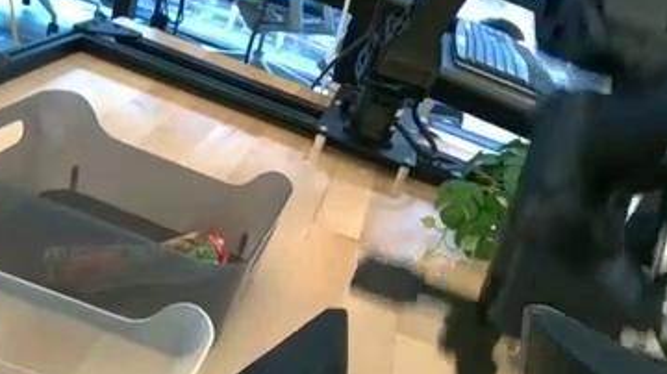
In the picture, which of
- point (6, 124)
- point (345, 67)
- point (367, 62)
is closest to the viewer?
point (6, 124)

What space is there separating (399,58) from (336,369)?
1.999 feet

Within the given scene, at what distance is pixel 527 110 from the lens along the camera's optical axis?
0.98m

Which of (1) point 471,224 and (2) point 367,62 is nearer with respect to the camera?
(1) point 471,224

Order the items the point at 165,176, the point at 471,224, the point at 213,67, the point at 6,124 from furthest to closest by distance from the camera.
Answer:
the point at 213,67
the point at 471,224
the point at 165,176
the point at 6,124

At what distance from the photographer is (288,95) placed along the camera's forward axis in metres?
0.80

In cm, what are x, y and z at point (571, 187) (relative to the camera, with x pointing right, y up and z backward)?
(11.0, 0.0, -27.2)

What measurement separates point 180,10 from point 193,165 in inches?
97.30

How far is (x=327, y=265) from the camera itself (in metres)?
0.52

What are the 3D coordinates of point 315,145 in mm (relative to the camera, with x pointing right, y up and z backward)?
(-20, 49, -729)

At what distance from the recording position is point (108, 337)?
1.223 ft

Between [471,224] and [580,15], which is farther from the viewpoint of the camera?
[471,224]

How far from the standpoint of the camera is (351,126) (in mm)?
751

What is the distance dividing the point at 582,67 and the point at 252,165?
0.41 meters

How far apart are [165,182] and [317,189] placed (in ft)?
0.66

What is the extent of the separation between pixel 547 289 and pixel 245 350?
227 mm

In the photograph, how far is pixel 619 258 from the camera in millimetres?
244

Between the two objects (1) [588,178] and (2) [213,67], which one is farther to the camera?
(2) [213,67]

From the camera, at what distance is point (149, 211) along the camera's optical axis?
0.48 m

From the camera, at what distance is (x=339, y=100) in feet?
2.70

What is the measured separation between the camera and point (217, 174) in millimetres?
596

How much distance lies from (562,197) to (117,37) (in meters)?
0.66

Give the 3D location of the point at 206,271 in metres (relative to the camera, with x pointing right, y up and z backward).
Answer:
(-0.072, -0.049, -0.345)
